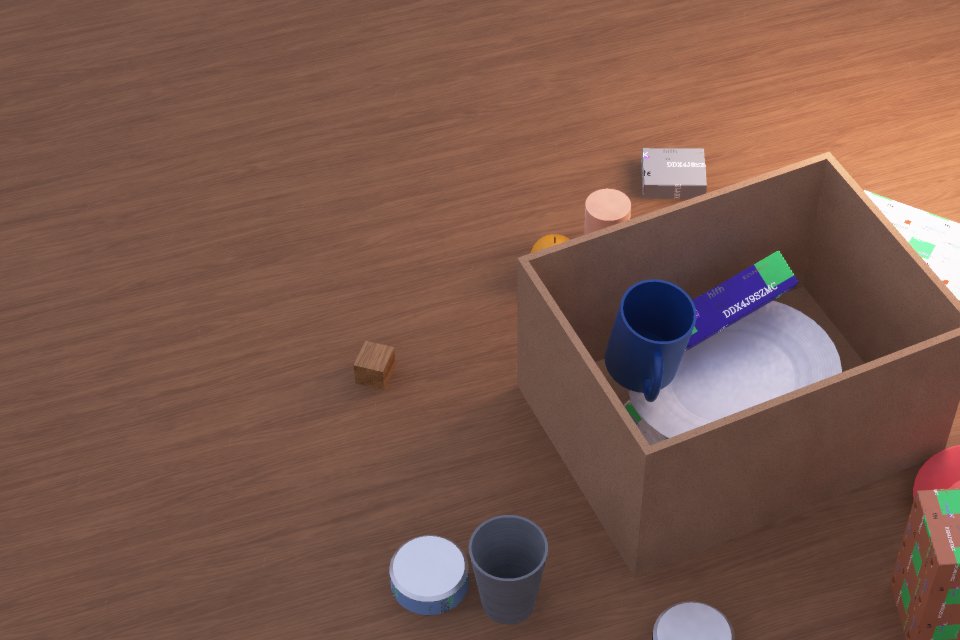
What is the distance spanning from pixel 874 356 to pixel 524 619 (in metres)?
0.54

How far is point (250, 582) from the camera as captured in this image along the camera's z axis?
1889 mm

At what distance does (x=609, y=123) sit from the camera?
93.50 inches

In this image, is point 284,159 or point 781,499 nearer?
point 781,499

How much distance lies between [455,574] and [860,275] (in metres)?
0.59

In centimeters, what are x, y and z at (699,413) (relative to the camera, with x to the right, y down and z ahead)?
(24.5, 10.4, 193.6)

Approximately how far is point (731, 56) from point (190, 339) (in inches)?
34.84

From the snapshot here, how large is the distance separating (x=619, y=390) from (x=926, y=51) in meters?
0.78

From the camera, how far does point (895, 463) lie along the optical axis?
1957 millimetres

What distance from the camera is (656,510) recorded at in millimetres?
1804

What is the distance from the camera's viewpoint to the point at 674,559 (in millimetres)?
1894

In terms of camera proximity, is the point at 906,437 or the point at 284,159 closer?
the point at 906,437

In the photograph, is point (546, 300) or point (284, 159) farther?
point (284, 159)

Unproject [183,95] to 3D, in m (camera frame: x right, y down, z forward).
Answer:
(-0.415, -0.315, 2.428)

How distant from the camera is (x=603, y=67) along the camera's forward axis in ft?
8.05

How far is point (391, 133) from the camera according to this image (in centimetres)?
236.9

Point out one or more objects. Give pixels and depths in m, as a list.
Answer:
- cup (508,559): 1.860 m
- can (429,575): 1.850 m

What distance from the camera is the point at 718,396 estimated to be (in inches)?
76.78
